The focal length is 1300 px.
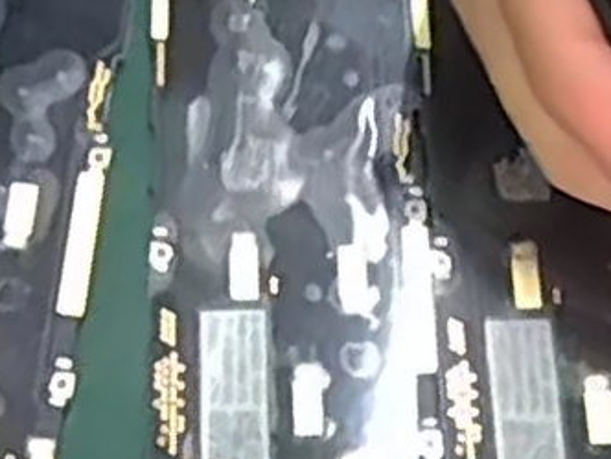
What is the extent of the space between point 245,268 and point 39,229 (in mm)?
34

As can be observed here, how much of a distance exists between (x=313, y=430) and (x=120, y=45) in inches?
2.89

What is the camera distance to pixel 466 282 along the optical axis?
0.682 feet

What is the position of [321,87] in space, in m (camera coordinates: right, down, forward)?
(0.003, -0.024, 0.218)

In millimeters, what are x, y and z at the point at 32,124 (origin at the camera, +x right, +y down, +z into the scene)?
(-45, -17, 215)

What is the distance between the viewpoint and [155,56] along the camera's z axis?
22.1cm

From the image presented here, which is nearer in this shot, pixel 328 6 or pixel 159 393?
pixel 159 393

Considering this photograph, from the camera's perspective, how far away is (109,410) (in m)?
0.199

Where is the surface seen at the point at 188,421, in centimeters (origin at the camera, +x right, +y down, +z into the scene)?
(-1.8, 2.9, 19.8)

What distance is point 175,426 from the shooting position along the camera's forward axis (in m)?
0.198

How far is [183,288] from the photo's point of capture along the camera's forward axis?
0.676 feet

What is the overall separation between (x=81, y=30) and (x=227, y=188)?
39 mm

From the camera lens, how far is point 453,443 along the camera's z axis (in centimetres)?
19.8

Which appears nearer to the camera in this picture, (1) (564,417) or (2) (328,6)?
(1) (564,417)

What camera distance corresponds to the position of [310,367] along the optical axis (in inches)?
7.94

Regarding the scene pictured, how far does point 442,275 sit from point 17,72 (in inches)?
3.09

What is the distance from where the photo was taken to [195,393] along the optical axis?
0.200 metres

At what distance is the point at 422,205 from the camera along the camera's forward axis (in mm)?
212

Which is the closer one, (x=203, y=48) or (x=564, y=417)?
(x=564, y=417)

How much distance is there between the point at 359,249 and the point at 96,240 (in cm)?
4.2
